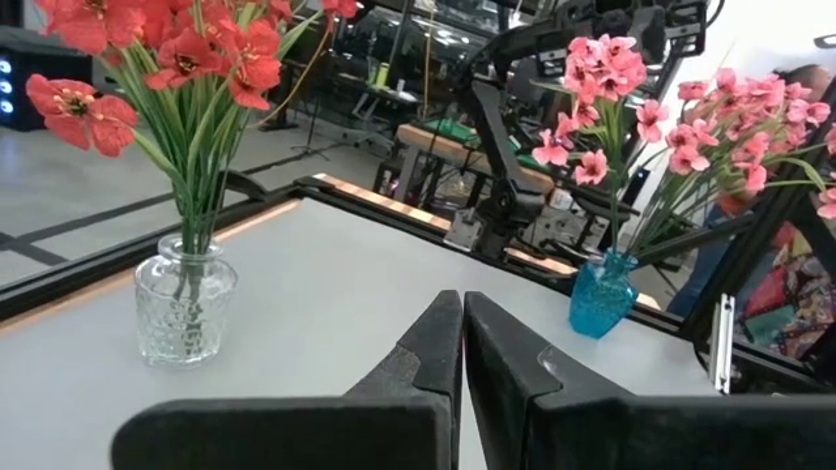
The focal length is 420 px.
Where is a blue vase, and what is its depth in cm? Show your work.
Location: (605, 294)
Edge pixels: (591, 335), (618, 253)
Size in pixels = sqrt((618 - 591)^2 + (335 - 253)^2) = 86 px
True size ≈ 12.4 cm
Distance from the camera = focal length * true size / size in pixels = 420 * 12.4 / 86 = 60.6 cm
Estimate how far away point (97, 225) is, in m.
2.101
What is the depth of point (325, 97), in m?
4.625
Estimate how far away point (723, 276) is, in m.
0.661
